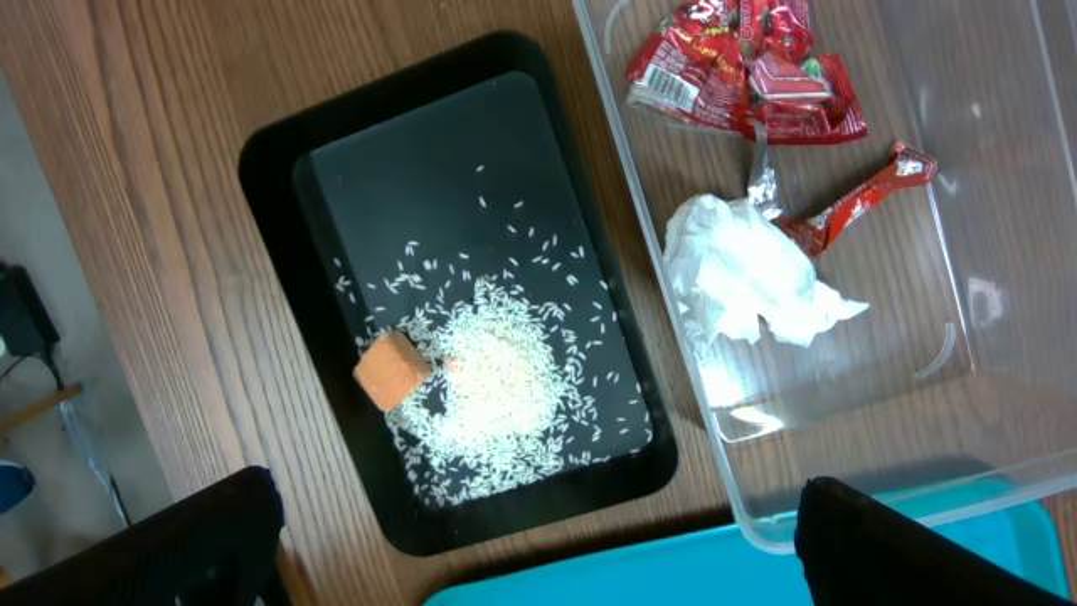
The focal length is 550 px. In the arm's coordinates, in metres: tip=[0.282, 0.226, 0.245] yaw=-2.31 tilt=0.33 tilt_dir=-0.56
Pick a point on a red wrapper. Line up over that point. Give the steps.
Red wrapper: pixel (719, 34)
Where the gripper would land: (563, 307)
Gap right in the picture ~ 0.082 m
Gap up in the picture ~ 0.153 m
Picture right, in the arm's axes = (cos(yaw), sin(yaw)) = (cos(-2.31), sin(-2.31)) = (-0.674, -0.739)
Picture up, in the arm's axes = (-sin(yaw), cos(yaw)) = (0.739, -0.674)
Move = gap right * picture right + gap up * picture up = 0.082 * (-0.674, -0.739) + 0.153 * (0.739, -0.674) = (0.058, -0.164) m
Goal = tip + move = (0.282, 0.226) + (0.058, -0.164) = (0.340, 0.062) m
Length of the move = sqrt(0.058**2 + (-0.164)**2) = 0.174 m
Lined up already (within 0.02 m)? 0.174 >= 0.02, so no
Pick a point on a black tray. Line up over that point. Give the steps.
Black tray: pixel (360, 175)
Where the gripper would land: (563, 307)
Gap right in the picture ~ -0.127 m
Gap up in the picture ~ 0.080 m
Picture right, in the arm's axes = (cos(yaw), sin(yaw)) = (cos(-2.31), sin(-2.31)) = (-0.674, -0.739)
Picture up, in the arm's axes = (-sin(yaw), cos(yaw)) = (0.739, -0.674)
Move = gap right * picture right + gap up * picture up = -0.127 * (-0.674, -0.739) + 0.080 * (0.739, -0.674) = (0.145, 0.040) m
Goal = tip + move = (0.282, 0.226) + (0.145, 0.040) = (0.427, 0.266) m
Length of the move = sqrt(0.145**2 + 0.040**2) = 0.150 m
Lined up already (within 0.02 m)? 0.150 >= 0.02, so no
